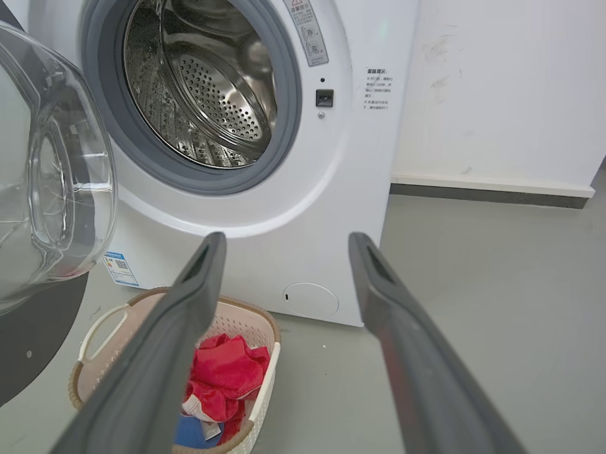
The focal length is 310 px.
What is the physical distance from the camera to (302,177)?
1.591ft

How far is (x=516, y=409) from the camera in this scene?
56.0 centimetres

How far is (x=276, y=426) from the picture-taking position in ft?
1.750

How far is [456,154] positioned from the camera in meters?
0.997

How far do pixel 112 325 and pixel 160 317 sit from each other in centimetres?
55.8

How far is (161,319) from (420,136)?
103.6 centimetres

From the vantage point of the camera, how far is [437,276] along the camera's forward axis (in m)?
0.814

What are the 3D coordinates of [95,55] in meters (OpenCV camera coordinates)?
(-0.307, -0.255, 0.430)

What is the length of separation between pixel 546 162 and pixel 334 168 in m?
0.869

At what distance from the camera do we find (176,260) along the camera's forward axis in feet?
2.095

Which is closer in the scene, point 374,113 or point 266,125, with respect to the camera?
point 374,113

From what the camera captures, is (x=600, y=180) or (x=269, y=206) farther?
(x=600, y=180)

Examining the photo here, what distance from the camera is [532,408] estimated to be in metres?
0.562

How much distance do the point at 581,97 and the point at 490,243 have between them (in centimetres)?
45.4

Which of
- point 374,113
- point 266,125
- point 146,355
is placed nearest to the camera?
point 146,355

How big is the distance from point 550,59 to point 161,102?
99.7 cm

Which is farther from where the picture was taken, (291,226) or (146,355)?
(291,226)

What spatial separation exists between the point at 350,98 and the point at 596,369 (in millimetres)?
700

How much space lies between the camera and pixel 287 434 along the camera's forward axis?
525 millimetres

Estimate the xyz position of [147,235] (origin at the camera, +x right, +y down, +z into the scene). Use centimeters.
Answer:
(-31.6, 1.6, 61.0)

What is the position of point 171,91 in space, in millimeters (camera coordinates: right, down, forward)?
(-347, -359, 790)

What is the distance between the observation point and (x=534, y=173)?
99.6 cm

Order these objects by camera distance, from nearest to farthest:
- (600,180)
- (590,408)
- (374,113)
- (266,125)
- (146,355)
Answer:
(146,355)
(374,113)
(590,408)
(266,125)
(600,180)
